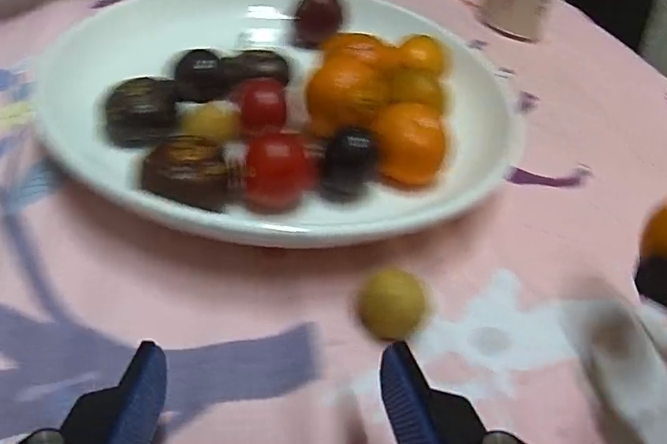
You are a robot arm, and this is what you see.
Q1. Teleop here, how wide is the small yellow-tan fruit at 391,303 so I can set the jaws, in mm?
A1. About 26 mm

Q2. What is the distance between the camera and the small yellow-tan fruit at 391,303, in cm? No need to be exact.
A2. About 16 cm

